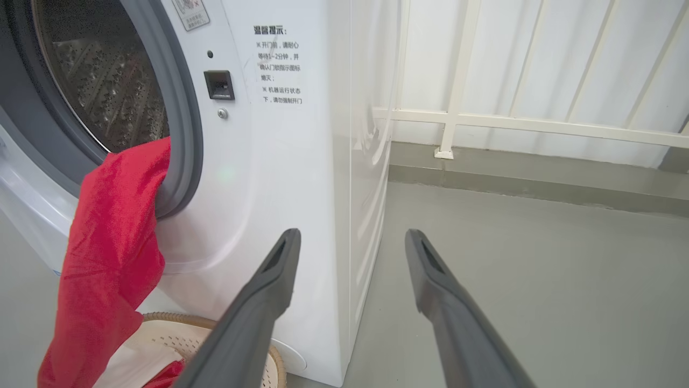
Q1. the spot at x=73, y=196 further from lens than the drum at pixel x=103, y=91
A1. no

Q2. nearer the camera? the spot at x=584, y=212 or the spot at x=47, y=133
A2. the spot at x=47, y=133

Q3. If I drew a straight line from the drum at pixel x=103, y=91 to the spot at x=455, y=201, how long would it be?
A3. 1003 mm

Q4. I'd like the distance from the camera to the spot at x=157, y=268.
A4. 307 mm

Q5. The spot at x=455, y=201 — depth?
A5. 939 mm

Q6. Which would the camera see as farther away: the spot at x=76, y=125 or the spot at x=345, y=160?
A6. the spot at x=76, y=125

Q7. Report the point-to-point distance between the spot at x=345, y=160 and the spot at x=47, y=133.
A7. 436 mm

